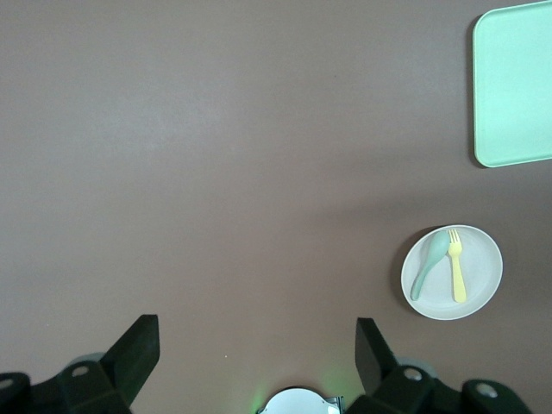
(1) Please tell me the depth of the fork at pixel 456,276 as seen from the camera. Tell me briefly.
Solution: 66.4 centimeters.
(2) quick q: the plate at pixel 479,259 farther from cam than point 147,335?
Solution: yep
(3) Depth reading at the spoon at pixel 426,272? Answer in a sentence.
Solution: It's roughly 65.7 centimeters from the lens.
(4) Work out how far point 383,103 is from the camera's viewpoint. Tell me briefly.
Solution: About 59.8 centimeters.
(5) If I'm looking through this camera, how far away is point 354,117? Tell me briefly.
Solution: Approximately 60.3 centimeters.
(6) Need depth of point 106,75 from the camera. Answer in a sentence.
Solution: I'd say 58.0 centimeters.
